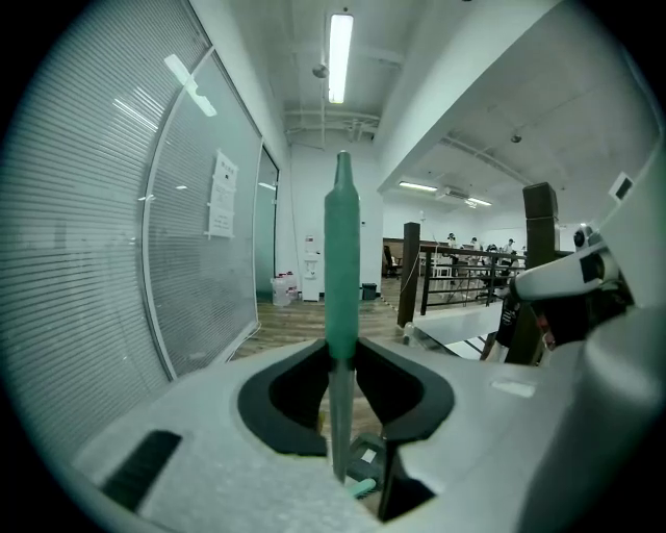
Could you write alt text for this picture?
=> A robot gripper with black fingers holds a slim green object upright in a white-walled room with a glass partition on the left.
Figure out whether the point seen at x=340, y=272 or the surface at x=412, y=188 is nearer the camera.
=> the point seen at x=340, y=272
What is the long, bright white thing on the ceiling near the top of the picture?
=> A ceiling light
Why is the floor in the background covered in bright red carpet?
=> It isn't carpeted in red; the floor has a brownish wood-plank look.
Please report the distance between the lens and the surface at x=246, y=181. Answer in meters.
=> 1.40 m
Which of the surface at x=462, y=236 and the surface at x=293, y=185 is the camera farther from?
=> the surface at x=462, y=236
quick q: the surface at x=296, y=131 farther from cam than the surface at x=433, y=230?
=> no
